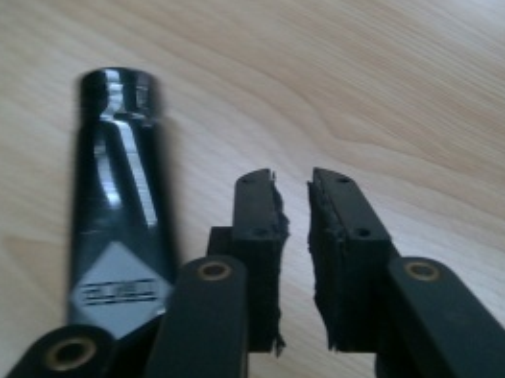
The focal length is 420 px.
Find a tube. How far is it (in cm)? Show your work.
Position in the image: (120, 217)
Edge pixels: (74, 199), (170, 205)
Apparent span = sqrt((170 - 74)^2 + (205 - 199)^2) = 96 px
Physical span ≈ 3.7 cm
Depth = focal length * physical span / apparent span = 420 * 3.7 / 96 = 16.2 cm
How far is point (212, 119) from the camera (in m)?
0.20
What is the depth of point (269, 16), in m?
0.23
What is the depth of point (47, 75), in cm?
21.3
